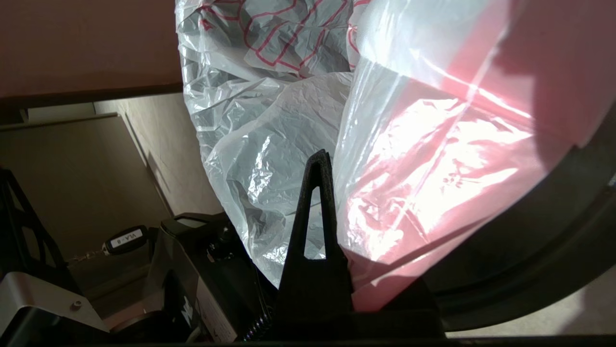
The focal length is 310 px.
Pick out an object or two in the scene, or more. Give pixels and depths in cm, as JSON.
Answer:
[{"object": "small white tag", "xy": [123, 237], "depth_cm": 43.9}, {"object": "full trash bag", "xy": [269, 145], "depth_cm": 20.6}]

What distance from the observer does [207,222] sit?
18.71 inches

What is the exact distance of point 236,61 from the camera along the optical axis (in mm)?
221

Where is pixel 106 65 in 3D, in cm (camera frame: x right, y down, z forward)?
(-38.6, -20.7, 59.1)

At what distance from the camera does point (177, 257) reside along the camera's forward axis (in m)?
0.441

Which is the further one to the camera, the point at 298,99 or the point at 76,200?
the point at 76,200

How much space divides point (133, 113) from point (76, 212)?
0.416 metres

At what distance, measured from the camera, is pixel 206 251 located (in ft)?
1.396

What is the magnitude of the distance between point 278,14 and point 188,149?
793 mm

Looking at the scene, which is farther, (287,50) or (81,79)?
(81,79)

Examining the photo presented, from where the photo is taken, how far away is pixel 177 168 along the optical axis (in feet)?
3.405

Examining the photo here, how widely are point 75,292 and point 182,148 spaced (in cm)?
64.1

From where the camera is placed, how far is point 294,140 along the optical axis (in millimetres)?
209

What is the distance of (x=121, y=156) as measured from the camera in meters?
1.171

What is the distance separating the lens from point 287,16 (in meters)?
0.222

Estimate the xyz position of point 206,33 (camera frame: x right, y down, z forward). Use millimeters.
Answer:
(-69, -94, 210)

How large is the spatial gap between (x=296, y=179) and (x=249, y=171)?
0.031 m
